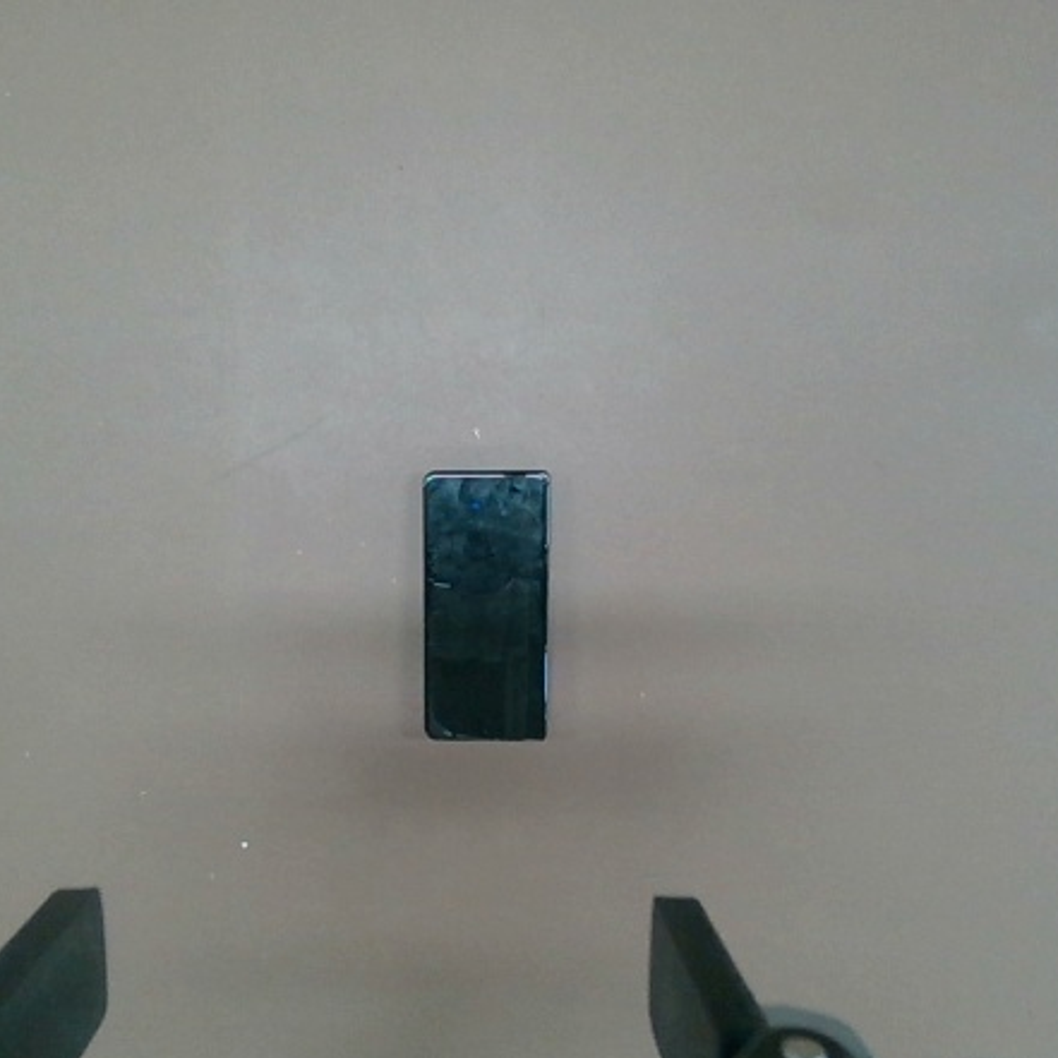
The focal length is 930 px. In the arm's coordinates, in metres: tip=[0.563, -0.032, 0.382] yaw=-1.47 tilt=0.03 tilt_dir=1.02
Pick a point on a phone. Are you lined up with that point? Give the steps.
Phone: at (485, 517)
Where the gripper would land: (439, 619)
Error right in the image ≈ 0.027 m
Error up in the image ≈ 0.059 m
Image right, in the arm's axes = (cos(yaw), sin(yaw)) = (cos(-1.47), sin(-1.47)) = (0.101, -0.995)
Image up, in the arm's axes = (-sin(yaw), cos(yaw)) = (0.995, 0.101)
Move = error right × image right + error up × image up = 0.027 × (0.101, -0.995) + 0.059 × (0.995, 0.101) = (0.061, -0.021) m
Target = tip + move = (0.563, -0.032) + (0.061, -0.021) = (0.624, -0.053) m
Length of the move = √(0.061² + (-0.021)²) = 0.065 m
Lined up (within 0.02 m)? 0.065 ≥ 0.02, so no
